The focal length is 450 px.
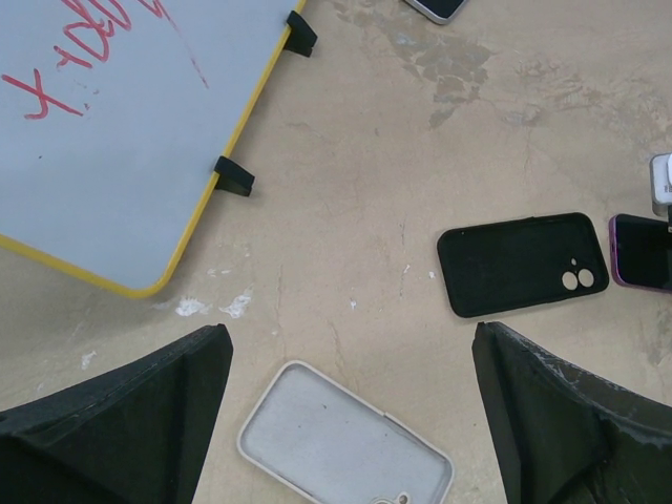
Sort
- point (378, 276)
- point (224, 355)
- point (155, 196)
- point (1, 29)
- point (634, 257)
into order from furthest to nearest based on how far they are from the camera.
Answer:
point (634, 257) > point (378, 276) > point (155, 196) > point (1, 29) > point (224, 355)

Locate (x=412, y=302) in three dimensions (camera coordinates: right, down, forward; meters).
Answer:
(0.062, 0.041, 0.363)

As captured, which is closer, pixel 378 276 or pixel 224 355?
pixel 224 355

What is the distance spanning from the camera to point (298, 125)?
39.6 cm

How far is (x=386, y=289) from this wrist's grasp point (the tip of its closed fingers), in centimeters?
21.9

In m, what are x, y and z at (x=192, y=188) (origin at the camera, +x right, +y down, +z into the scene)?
(-0.101, -0.045, 0.331)

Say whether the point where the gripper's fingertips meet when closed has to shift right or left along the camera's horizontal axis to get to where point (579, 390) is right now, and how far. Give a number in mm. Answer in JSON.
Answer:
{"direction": "right", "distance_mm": 41}

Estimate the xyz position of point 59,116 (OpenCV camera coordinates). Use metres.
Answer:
(-0.149, -0.074, 0.258)

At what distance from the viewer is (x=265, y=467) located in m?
0.312

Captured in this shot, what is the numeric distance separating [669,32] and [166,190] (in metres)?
0.570

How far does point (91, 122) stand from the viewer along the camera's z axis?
27.1cm

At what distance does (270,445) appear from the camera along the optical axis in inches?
12.64

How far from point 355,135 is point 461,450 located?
27.4cm

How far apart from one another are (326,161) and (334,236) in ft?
0.223

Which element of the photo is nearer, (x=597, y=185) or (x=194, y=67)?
(x=194, y=67)

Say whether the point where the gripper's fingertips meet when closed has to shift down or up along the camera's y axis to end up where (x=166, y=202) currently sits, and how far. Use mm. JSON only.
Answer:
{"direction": "up", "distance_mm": 60}

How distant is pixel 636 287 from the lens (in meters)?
0.390

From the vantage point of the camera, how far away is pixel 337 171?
1.271ft

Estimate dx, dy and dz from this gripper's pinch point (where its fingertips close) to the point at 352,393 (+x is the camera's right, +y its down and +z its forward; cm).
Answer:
(0.6, 7.8, 18.4)

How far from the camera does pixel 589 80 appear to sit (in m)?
0.451

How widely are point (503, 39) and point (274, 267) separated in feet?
1.092

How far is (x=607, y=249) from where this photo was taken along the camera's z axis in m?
0.399

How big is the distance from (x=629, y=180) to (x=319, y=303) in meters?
0.332

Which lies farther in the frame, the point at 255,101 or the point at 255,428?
the point at 255,101

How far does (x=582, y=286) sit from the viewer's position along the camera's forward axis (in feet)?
1.256

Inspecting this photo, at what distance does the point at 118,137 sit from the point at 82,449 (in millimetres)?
246

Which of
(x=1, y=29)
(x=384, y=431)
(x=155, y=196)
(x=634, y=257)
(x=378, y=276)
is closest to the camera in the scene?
(x=1, y=29)
